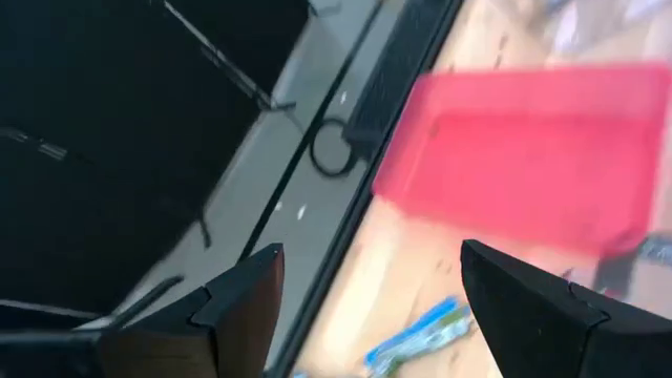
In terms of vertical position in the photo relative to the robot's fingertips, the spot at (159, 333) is further down.
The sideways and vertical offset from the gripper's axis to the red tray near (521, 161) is 0.21 m right and 0.05 m down.
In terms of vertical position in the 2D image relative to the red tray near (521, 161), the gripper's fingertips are further down.
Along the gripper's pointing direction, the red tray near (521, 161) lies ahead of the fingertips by 0.30 m.
